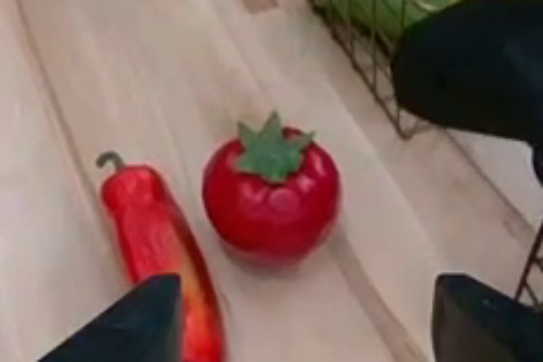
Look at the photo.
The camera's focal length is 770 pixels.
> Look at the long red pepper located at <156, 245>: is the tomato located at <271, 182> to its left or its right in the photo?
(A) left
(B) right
B
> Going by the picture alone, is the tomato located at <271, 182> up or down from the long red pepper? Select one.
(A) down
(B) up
B
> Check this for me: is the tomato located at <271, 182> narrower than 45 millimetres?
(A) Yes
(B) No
B
